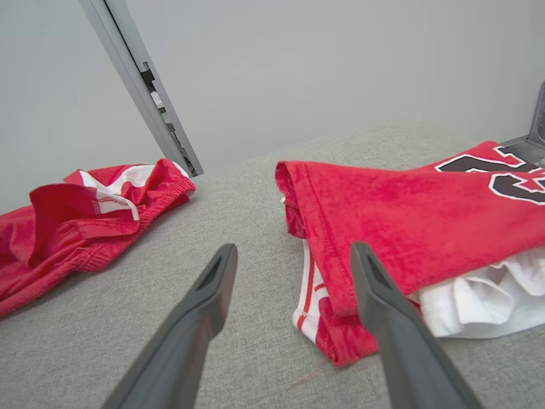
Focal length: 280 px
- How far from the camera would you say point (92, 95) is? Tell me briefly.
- Maybe 59.9 cm.
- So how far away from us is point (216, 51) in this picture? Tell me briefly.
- Estimated at 59.9 cm.
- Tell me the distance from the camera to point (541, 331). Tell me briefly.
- 12.9 cm, roughly.
